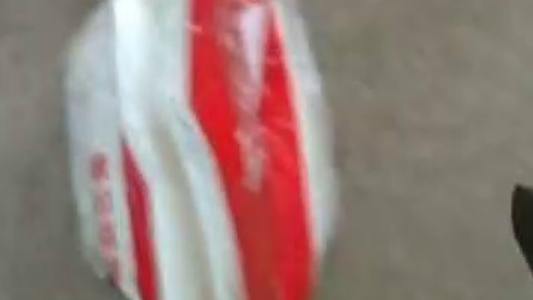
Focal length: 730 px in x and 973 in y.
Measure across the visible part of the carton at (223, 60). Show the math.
Real span ≈ 8.2 cm
Edges: (64, 77), (312, 51)
Span in the image = √((312 − 64)² + (77 − 51)²) = 249 px
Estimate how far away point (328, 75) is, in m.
0.249
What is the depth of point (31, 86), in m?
0.246
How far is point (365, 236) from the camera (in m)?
0.231
